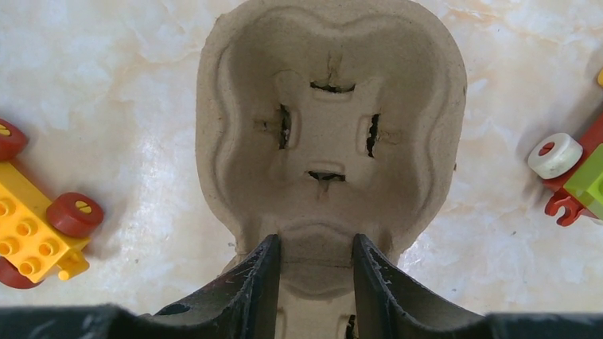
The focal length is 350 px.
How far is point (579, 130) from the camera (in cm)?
22.0
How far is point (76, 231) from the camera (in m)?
0.20
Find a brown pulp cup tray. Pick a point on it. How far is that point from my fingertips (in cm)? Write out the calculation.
Where the fingertips would meet: pixel (318, 240), depth ≈ 14.9 cm
Brown pulp cup tray: pixel (332, 119), depth ≈ 17.1 cm
Forward = object depth - fingertip depth = 17.1 - 14.9 = 2.2 cm
Right of the fingertips ≈ 0.6 cm
Down from the fingertips ≈ -5.7 cm
Total distance = sqrt(forward^2 + right^2 + down^2) = sqrt(2.2^2 + 0.6^2 + (-5.7)^2) = 6.1 cm
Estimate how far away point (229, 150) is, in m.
0.14
